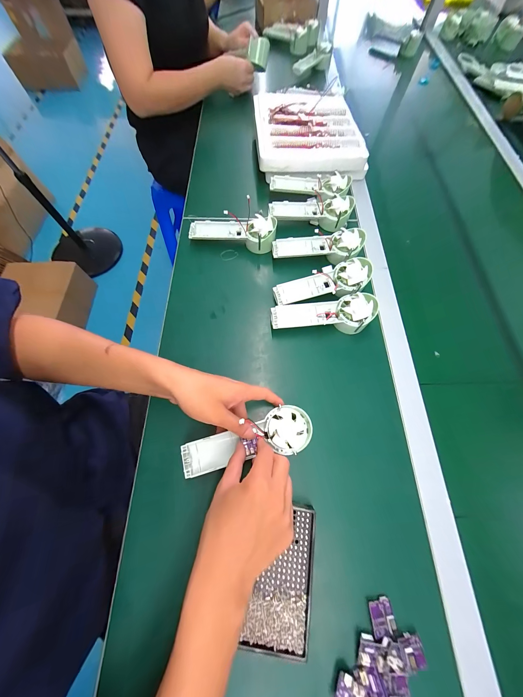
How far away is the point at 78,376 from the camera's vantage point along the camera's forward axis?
287 millimetres

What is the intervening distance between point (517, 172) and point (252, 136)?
0.78 meters

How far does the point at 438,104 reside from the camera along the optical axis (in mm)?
993

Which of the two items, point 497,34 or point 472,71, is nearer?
point 472,71

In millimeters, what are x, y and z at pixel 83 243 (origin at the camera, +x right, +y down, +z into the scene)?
(-1082, -636, 1392)

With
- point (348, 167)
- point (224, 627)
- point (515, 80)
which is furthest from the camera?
point (515, 80)

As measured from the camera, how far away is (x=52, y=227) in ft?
4.18

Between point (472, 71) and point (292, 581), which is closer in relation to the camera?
point (292, 581)

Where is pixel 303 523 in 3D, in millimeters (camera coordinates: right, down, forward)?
(54, 225, 294)

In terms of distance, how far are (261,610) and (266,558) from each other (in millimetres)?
102

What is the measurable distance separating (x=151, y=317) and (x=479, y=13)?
6.814 feet

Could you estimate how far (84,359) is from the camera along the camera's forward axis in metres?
0.28

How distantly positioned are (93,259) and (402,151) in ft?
6.22

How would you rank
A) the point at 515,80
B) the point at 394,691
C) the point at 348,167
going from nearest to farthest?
the point at 394,691 < the point at 348,167 < the point at 515,80

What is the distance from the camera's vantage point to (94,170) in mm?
1785

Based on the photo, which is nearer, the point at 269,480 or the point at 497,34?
the point at 269,480

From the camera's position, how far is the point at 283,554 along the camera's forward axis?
0.925ft

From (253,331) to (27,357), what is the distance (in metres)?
0.30

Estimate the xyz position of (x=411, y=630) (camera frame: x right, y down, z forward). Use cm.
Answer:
(17.3, 32.4, 26.4)

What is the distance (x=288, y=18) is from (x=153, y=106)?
1.779 ft

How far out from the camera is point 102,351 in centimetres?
27.8

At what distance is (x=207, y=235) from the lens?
470 millimetres

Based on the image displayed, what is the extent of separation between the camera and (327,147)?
507 millimetres
